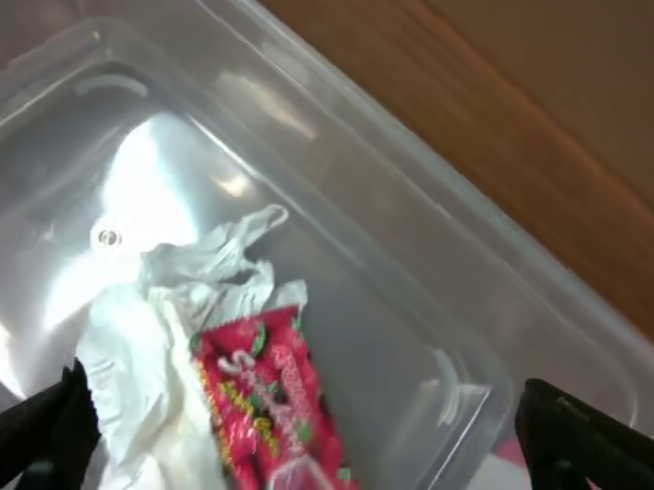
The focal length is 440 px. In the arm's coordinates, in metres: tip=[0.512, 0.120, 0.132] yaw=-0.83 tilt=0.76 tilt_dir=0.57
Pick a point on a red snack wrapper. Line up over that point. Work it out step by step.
Red snack wrapper: at (273, 396)
Spot straight below the gripper: (264, 390)
Error right in the picture: about 0.004 m
Error up in the picture: about -0.002 m
Picture right, in the arm's axes = (cos(yaw), sin(yaw)) = (cos(-0.83), sin(-0.83)) = (0.675, -0.738)
Picture up, in the arm's axes = (-sin(yaw), cos(yaw)) = (0.738, 0.675)
Move = error right * picture right + error up * picture up = 0.004 * (0.675, -0.738) + (-0.002) * (0.738, 0.675) = (0.001, -0.004) m
New position = tip + move = (0.512, 0.120) + (0.001, -0.004) = (0.513, 0.116) m
Distance to move = sqrt(0.001^2 + (-0.004)^2) = 0.004 m
Already lined up (within 0.02 m)? 0.004 < 0.02, so yes
